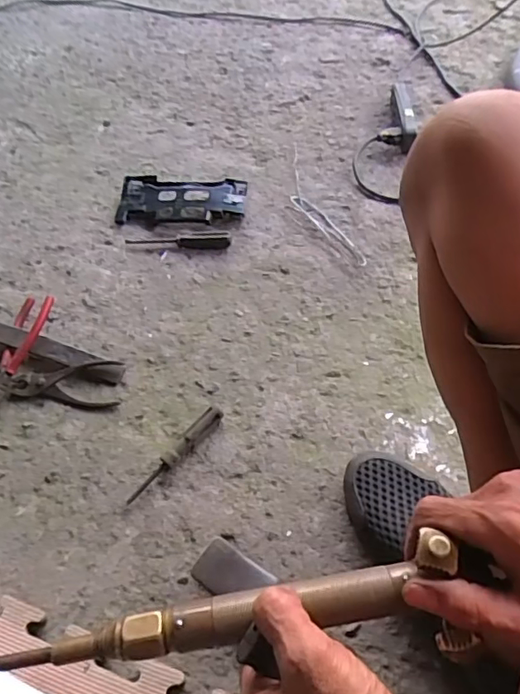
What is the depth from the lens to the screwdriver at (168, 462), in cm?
65.4
